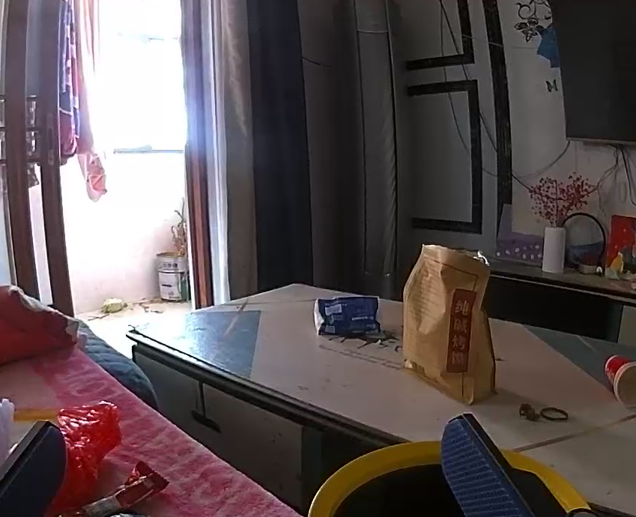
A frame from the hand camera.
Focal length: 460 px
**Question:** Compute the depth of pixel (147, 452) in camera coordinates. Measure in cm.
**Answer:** About 37.2 cm from the camera.

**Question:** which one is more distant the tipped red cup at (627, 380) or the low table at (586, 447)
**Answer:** Looks like the tipped red cup.

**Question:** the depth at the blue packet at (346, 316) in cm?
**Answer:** I'd say 113.9 cm.

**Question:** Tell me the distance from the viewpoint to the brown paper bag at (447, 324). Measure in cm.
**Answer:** It's 76.4 cm away.

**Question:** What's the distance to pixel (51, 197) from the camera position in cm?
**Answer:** Looks like 163.3 cm.

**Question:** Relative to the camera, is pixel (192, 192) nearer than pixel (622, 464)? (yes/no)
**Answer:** No

